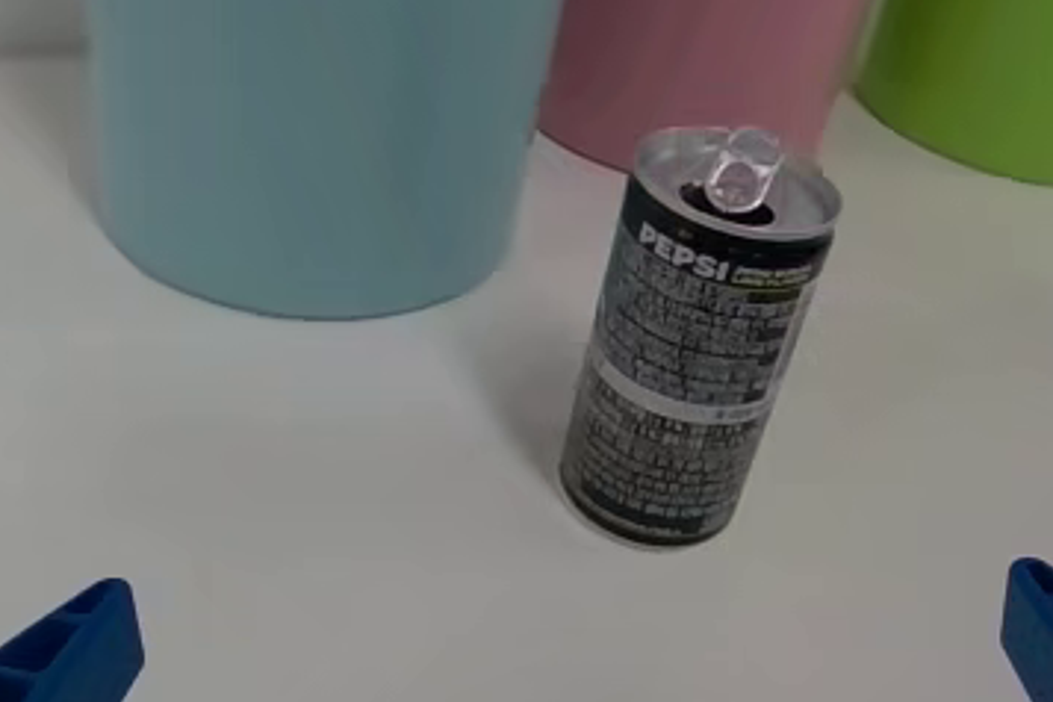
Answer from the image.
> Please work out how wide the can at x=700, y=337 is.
5.0cm.
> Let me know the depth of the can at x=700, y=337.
28.0cm.
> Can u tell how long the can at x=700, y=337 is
11.5cm.
